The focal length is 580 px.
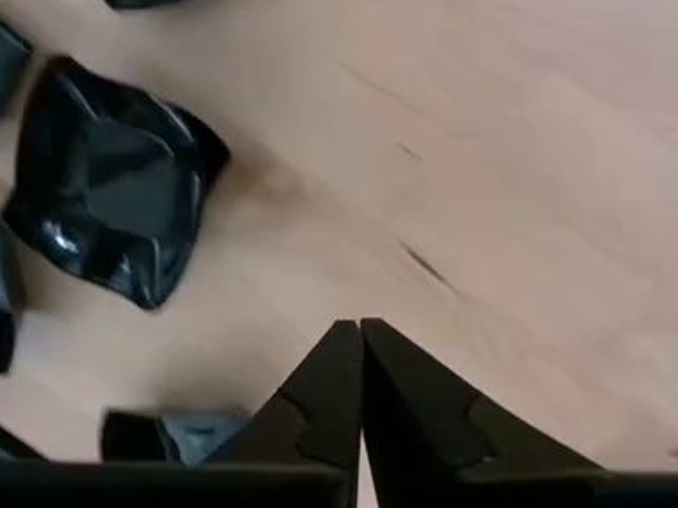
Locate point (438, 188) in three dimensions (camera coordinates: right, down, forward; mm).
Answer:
(43, -30, 264)

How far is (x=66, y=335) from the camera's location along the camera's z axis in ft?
1.025

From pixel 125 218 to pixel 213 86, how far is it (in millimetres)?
72

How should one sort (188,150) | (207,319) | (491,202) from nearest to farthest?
1. (188,150)
2. (491,202)
3. (207,319)

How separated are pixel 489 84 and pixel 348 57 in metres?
0.061

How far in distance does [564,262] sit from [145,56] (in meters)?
0.213

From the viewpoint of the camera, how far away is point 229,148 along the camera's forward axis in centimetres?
26.8

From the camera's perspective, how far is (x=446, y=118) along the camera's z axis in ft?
0.832

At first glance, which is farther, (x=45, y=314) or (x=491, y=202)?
(x=45, y=314)

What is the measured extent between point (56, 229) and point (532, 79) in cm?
21.6

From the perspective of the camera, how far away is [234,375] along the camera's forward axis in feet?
1.007

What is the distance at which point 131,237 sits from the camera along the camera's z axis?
250mm

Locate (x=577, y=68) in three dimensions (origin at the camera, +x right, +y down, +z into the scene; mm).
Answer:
(96, -76, 242)

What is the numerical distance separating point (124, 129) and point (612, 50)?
0.660 ft

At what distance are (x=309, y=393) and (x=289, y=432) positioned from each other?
0.012 metres

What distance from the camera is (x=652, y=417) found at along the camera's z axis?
0.287 m

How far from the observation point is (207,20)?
0.823 feet

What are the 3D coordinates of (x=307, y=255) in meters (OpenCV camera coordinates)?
(-0.016, 0.001, 0.281)

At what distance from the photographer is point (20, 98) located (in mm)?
273

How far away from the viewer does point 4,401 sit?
1.090 ft

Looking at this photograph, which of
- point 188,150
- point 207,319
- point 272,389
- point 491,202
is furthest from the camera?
point 207,319

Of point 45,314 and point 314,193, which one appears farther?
point 45,314
